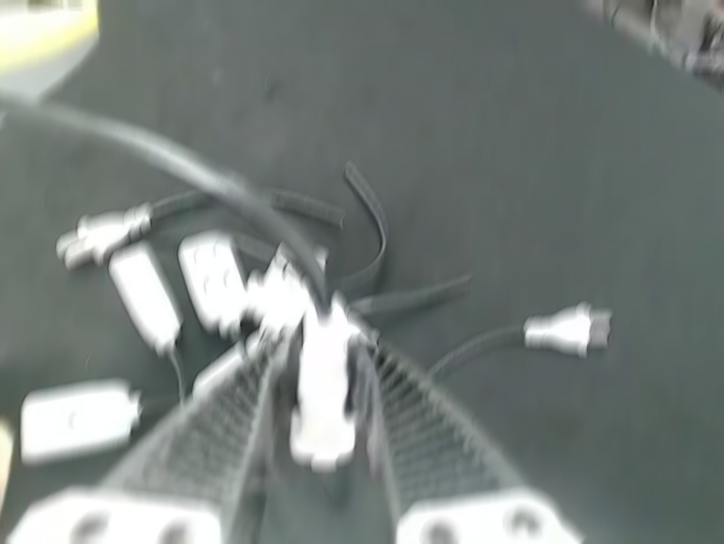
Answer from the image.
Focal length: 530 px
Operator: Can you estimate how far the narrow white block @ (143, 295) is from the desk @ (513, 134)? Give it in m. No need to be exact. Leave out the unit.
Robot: 0.27
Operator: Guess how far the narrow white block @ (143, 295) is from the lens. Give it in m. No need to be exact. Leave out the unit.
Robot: 0.30
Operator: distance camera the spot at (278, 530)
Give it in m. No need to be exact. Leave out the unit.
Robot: 0.29
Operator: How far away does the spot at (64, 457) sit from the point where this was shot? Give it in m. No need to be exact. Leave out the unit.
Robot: 0.28
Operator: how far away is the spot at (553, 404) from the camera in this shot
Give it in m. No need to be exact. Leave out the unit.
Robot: 0.33
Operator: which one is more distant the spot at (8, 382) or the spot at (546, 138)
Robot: spot at (546, 138)
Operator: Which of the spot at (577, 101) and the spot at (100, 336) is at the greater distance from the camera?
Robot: spot at (577, 101)
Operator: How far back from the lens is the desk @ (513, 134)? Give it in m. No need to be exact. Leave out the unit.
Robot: 0.38
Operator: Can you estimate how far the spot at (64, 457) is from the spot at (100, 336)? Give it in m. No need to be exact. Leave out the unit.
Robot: 0.07
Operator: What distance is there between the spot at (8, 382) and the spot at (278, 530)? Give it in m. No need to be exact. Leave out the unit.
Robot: 0.17
